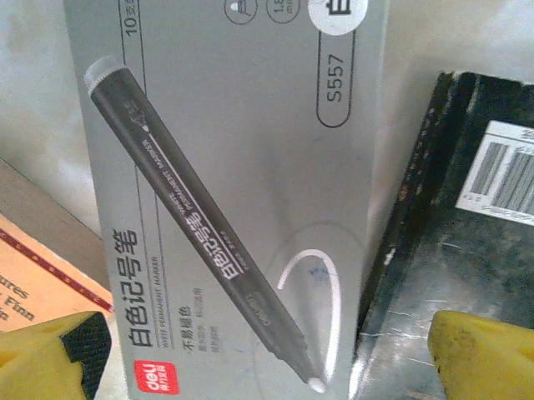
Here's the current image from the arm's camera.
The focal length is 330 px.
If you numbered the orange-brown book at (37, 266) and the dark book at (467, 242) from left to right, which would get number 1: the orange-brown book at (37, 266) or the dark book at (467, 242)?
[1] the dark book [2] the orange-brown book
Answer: [2]
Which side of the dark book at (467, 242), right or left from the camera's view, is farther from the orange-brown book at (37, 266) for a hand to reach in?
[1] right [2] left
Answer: [1]
